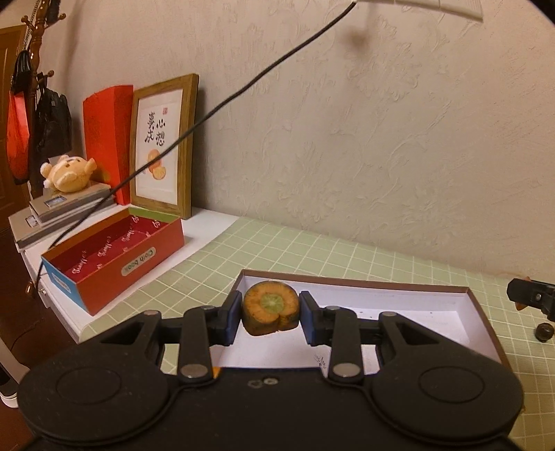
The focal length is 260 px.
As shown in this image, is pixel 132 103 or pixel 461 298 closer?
pixel 461 298

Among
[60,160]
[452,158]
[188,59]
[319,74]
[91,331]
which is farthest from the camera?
[60,160]

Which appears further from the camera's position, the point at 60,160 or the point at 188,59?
the point at 60,160

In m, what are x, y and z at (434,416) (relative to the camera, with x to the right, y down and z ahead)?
(0.036, 0.040, 0.037)

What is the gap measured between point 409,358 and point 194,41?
2.228 ft

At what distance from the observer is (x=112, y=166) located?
24.81 inches

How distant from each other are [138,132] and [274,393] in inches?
28.37

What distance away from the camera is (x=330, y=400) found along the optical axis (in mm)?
50

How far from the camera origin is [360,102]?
39.1cm

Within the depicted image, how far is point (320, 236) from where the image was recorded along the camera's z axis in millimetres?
484

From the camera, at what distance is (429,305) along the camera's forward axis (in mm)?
295

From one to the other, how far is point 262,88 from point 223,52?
13.5 centimetres

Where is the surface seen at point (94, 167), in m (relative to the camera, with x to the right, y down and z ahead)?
(-0.545, -0.205, 0.635)

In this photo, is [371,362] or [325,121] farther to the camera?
[325,121]

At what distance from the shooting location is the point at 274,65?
30.5 cm

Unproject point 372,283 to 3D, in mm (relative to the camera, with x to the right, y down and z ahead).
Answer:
(128, 64, 309)

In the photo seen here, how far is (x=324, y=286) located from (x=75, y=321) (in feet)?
1.150

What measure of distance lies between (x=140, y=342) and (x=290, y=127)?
0.473m

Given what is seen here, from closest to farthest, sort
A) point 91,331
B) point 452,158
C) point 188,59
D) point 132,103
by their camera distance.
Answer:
point 91,331, point 452,158, point 188,59, point 132,103

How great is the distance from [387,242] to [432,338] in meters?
0.434

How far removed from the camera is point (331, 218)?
1.656 ft

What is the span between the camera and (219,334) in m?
0.099

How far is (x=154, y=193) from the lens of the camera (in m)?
0.609
